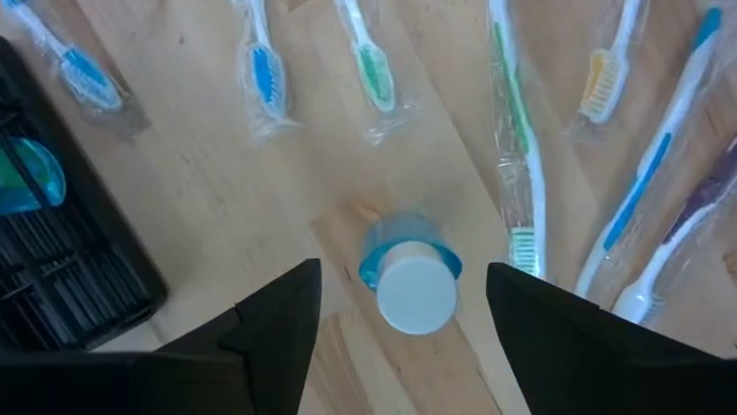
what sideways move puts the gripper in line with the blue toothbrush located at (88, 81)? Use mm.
left by 146
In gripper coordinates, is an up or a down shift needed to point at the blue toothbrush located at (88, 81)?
up
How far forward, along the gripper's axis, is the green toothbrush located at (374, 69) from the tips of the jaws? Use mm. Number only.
106
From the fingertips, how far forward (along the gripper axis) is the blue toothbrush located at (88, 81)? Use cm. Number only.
9.0
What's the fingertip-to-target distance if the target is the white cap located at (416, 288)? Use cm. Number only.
0.9
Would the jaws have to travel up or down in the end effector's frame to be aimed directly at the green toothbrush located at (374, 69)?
up
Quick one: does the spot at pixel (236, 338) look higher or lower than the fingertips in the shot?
lower
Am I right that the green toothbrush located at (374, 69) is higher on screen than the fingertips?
yes
